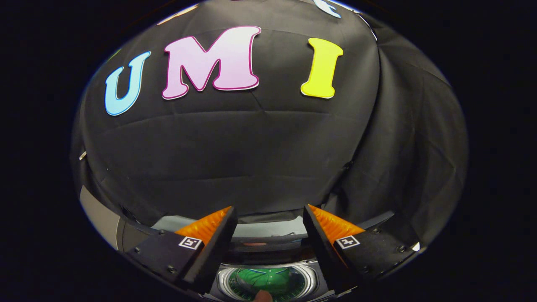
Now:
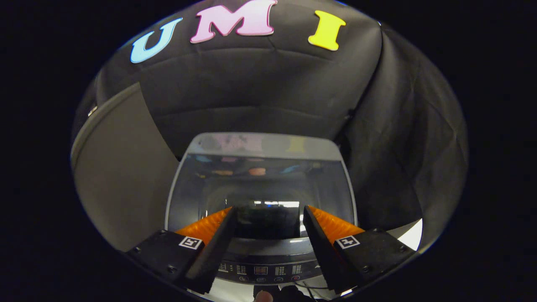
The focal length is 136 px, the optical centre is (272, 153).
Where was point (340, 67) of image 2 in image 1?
[335, 119]
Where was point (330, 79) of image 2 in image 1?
[324, 137]
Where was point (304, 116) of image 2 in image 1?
[299, 179]
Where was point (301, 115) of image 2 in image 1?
[295, 179]
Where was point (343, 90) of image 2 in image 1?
[337, 146]
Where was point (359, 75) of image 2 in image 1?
[353, 124]
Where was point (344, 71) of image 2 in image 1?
[338, 124]
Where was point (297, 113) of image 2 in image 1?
[291, 177]
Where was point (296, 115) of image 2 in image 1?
[291, 179]
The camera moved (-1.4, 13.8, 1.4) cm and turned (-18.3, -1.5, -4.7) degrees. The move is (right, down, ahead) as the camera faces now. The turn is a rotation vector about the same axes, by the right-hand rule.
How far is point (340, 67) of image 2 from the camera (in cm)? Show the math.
In image 1: (335, 119)
Lens distortion: too large to triangulate
Estimated depth ≈ 37.6 cm
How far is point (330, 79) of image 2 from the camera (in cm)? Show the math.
In image 1: (324, 137)
Lens distortion: too large to triangulate
Estimated depth ≈ 42.7 cm
